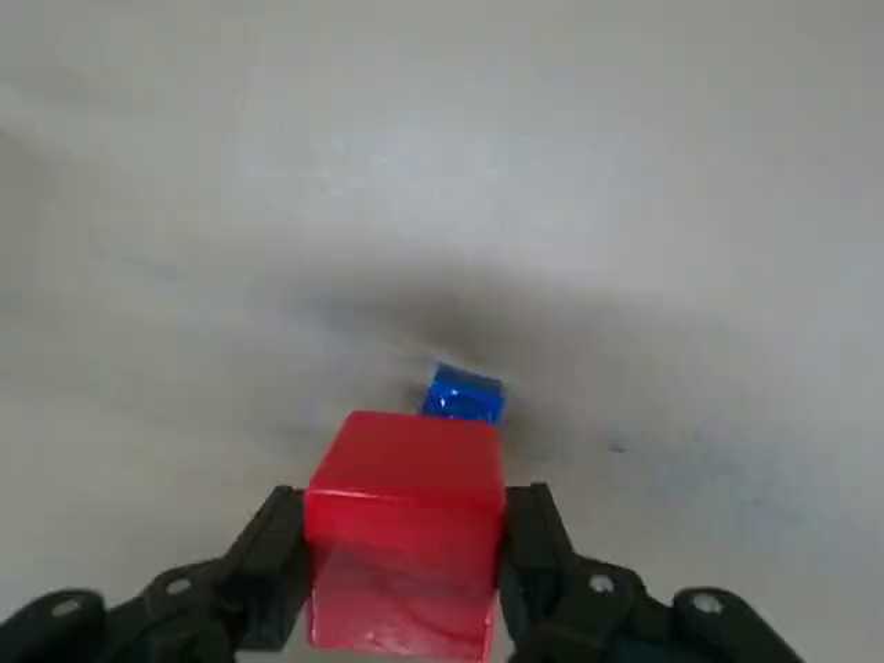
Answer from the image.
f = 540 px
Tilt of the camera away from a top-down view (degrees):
9
